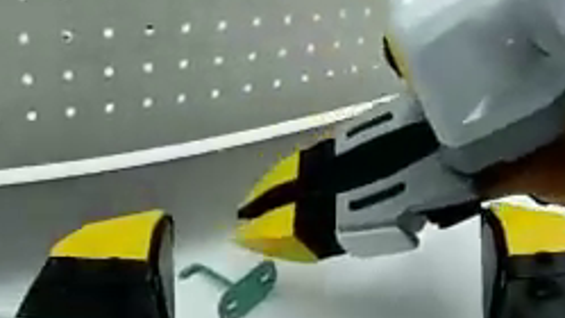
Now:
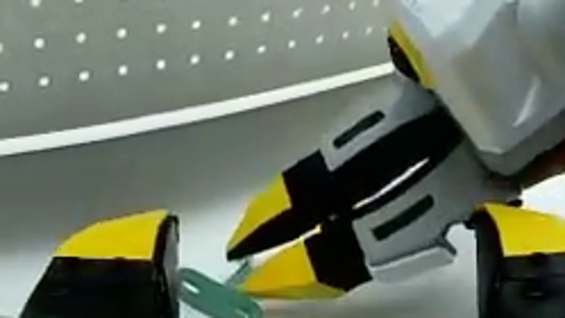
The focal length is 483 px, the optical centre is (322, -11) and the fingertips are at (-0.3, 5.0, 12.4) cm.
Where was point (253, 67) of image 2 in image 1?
[238, 105]
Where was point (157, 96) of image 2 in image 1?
[145, 133]
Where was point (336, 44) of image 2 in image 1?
[321, 82]
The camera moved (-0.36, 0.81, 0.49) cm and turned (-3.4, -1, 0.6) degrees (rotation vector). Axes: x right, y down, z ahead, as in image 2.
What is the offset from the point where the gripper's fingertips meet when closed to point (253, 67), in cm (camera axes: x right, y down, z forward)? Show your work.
Match in image 1: (238, 105)
Lens distortion: small
Without the rotation = (238, 105) rotated by (3.4, 1, -0.6) degrees = (249, 76)
Parallax in y = 76 - 67 = 9 px, too small to triangulate
Depth by eye: about 34.0 cm
Right of the camera = (x - centre x) * depth / focal length = (253 - 322) * 34.0 / 483 = -4.9 cm
Down from the camera = (y - centre y) * depth / focal length = (67 - (-11)) * 34.0 / 483 = 5.5 cm
From the fingertips = (right, down, depth) - fingertips = (-4.9, 5.5, 34.0) - (-0.3, 5.0, 12.4) = (-4.6, 0.5, 21.6) cm
Is that point where the fingertips would close? no
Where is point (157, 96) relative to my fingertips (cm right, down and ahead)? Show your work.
Match in image 1: (145, 133)
Lens distortion: too large to triangulate
Depth by eye: about 29.9 cm
Right of the camera: about -10.8 cm
Down from the camera: about 7.0 cm
From the fingertips = (right, down, depth) - fingertips = (-10.8, 7.0, 29.9) - (-0.3, 5.0, 12.4) = (-10.5, 2.0, 17.5) cm
Is that point where the fingertips would close? no
